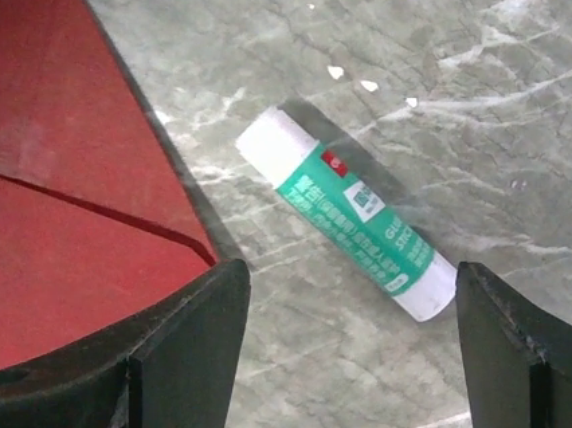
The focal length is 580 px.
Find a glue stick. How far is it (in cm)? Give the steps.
Position in the image: (310, 177)
Edges: (253, 123), (446, 305)
Apparent size = √((446 − 253)² + (305 − 123)²) = 265 px
Real size ≈ 7.7 cm
Depth = focal length × real size ÷ apparent size = 580 × 7.7 ÷ 265 = 16.9 cm
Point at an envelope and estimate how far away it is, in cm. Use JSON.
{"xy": [34, 235], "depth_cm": 18.7}
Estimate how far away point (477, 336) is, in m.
0.115
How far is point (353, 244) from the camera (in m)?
0.167
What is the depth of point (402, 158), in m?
0.179
